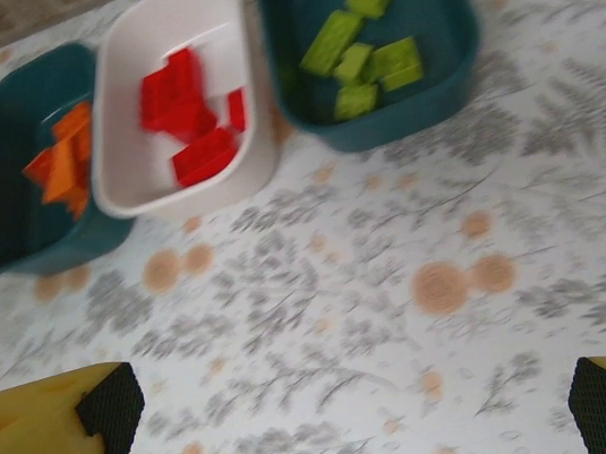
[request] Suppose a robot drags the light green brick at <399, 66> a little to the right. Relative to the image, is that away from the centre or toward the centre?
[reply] away from the centre
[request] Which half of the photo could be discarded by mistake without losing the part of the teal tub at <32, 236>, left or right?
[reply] right
